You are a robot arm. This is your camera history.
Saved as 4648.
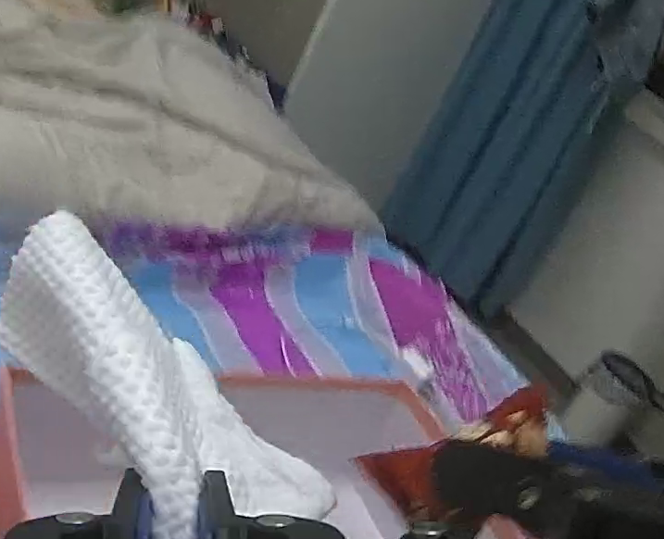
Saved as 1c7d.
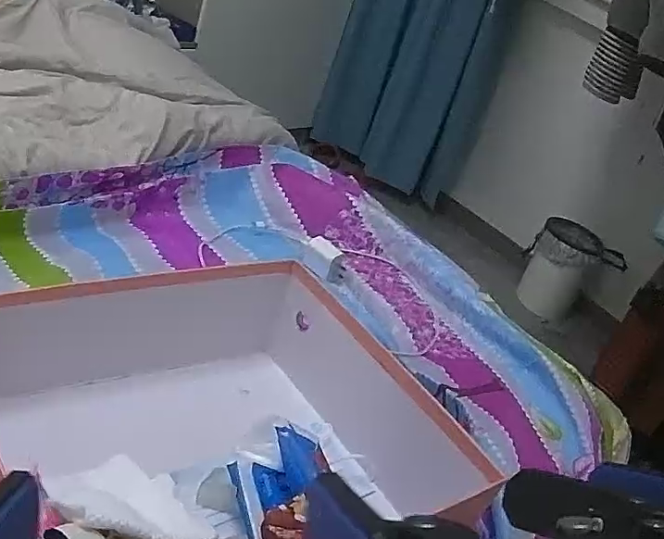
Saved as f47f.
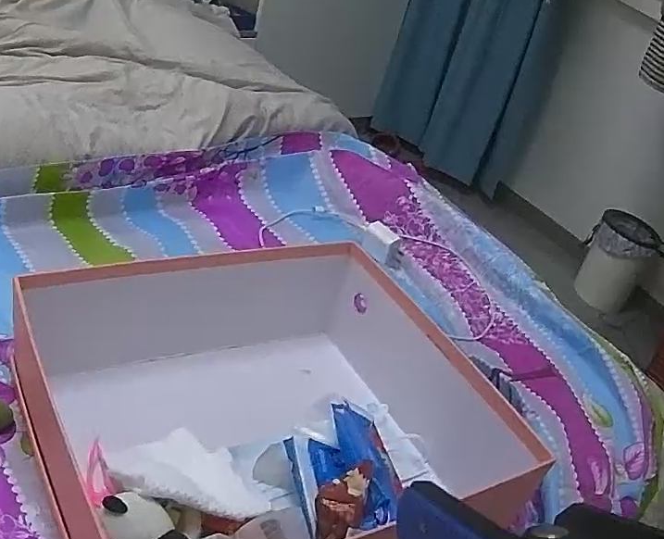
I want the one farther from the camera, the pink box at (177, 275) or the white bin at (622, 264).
white bin
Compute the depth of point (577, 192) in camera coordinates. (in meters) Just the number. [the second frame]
2.38
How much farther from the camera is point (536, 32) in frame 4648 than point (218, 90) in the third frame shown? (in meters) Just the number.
1.31
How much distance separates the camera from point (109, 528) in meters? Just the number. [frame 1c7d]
0.44
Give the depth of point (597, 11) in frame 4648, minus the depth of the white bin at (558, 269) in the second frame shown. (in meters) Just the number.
-0.81
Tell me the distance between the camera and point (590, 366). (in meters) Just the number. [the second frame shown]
2.12
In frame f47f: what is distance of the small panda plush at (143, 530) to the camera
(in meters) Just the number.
0.42
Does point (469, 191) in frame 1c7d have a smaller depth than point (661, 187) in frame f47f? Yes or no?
No
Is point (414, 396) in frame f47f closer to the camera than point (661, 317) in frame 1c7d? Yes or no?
Yes
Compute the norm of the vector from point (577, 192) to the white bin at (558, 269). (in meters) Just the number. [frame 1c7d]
0.34
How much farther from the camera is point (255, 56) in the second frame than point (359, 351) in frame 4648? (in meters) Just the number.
1.51
